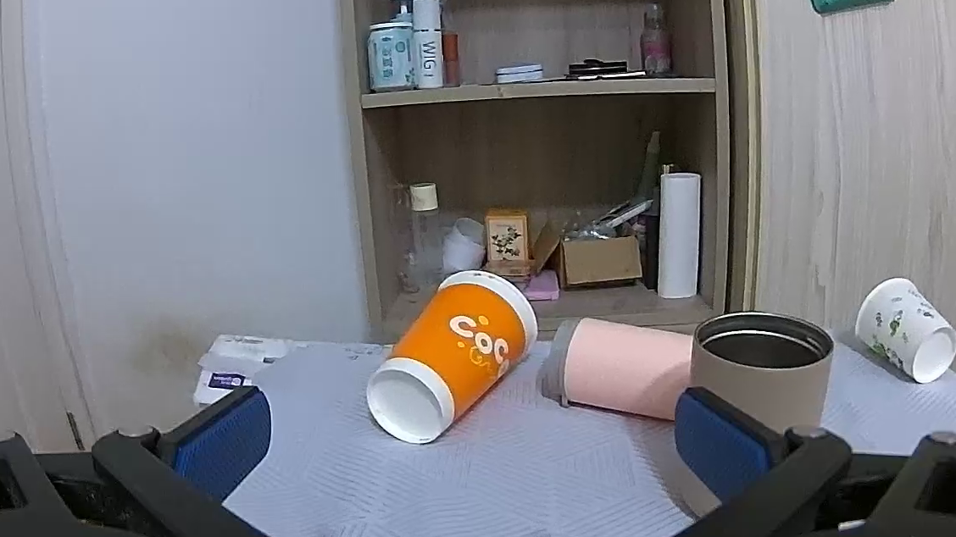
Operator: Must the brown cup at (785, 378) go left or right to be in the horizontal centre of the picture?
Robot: Left.
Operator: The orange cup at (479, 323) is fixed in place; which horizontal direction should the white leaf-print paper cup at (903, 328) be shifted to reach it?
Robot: Left.
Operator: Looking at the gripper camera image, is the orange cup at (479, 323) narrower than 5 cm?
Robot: No.
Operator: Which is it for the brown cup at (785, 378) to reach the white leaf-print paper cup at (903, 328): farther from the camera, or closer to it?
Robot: Farther.
